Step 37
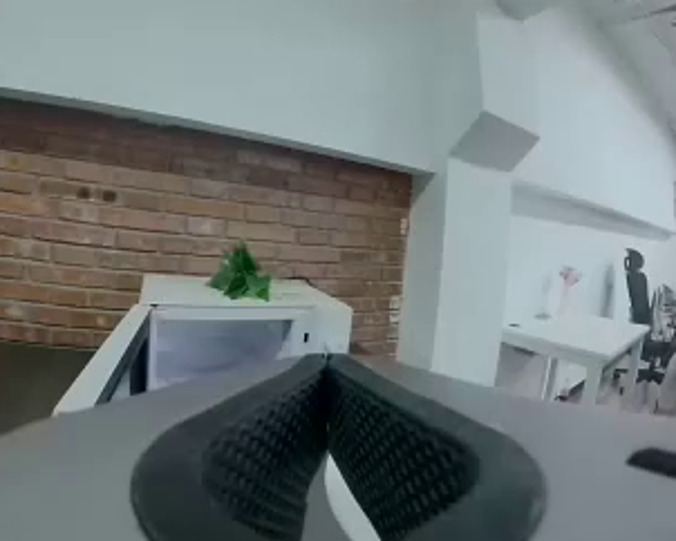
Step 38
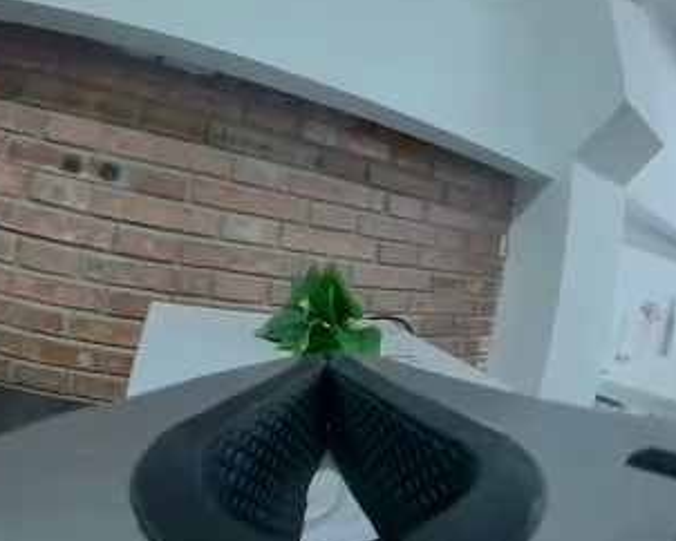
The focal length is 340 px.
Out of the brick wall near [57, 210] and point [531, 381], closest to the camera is the brick wall near [57, 210].
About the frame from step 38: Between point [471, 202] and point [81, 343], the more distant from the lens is point [471, 202].
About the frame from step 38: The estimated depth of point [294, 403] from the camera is 0.10 m.
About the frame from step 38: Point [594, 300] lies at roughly 0.93 m from the camera.
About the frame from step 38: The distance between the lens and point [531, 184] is 0.91 m.
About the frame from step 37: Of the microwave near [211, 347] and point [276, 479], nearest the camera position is point [276, 479].
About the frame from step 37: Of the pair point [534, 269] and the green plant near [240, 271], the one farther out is point [534, 269].
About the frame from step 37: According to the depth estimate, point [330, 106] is 0.94 m from the camera.
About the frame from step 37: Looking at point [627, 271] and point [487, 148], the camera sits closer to point [487, 148].
